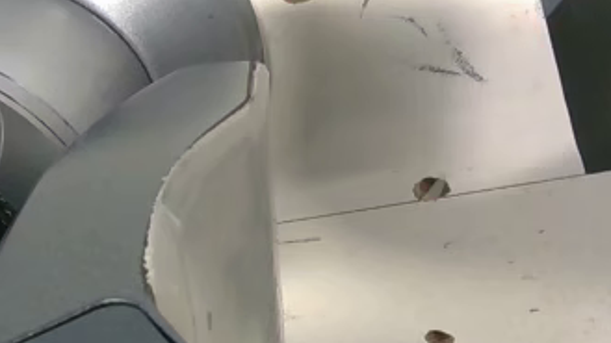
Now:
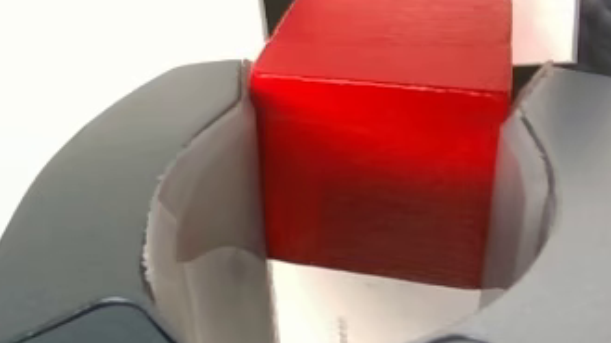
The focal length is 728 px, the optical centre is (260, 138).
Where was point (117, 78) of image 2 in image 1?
out of view
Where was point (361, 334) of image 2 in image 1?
out of view
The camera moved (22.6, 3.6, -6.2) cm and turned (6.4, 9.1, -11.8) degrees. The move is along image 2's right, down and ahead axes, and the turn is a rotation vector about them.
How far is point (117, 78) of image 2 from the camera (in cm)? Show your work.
Match in image 1: out of view, so can't triangulate
Depth ~ 21.2 cm
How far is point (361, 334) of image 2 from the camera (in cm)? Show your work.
Match in image 1: out of view, so can't triangulate
Depth ~ 24.1 cm
